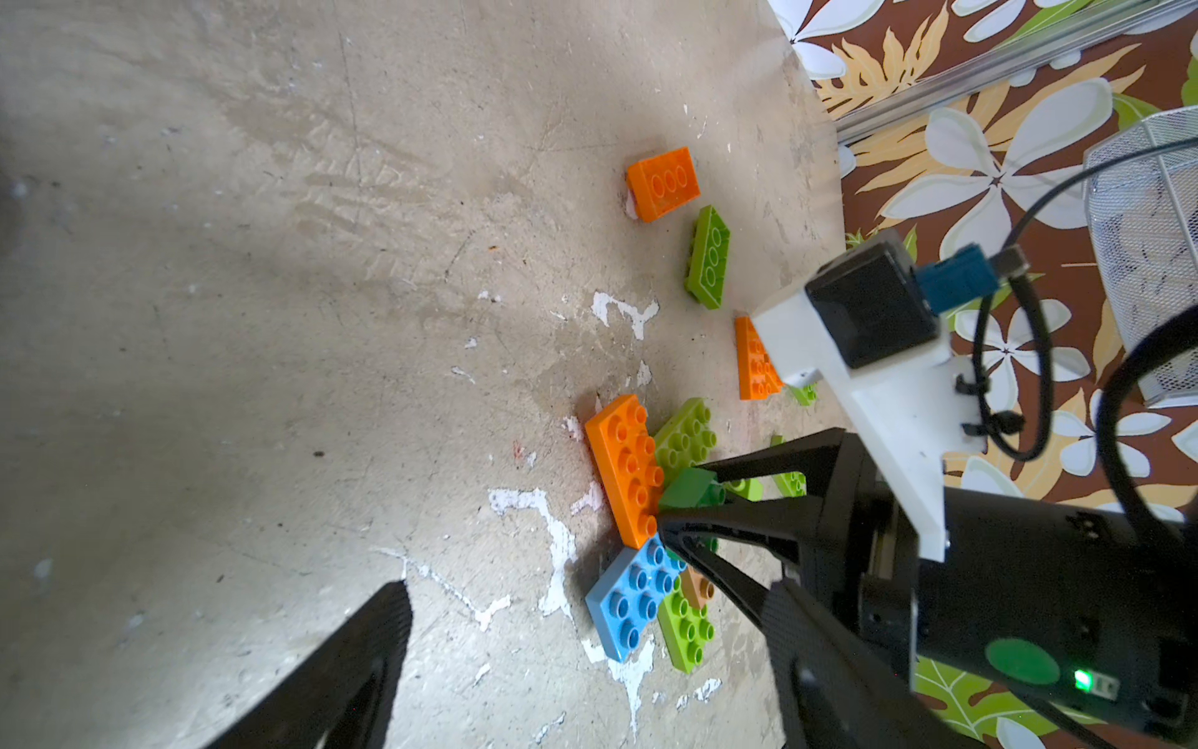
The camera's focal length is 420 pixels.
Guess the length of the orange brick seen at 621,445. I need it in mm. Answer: approx. 65 millimeters
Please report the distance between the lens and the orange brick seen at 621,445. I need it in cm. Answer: approx. 19.9 centimeters
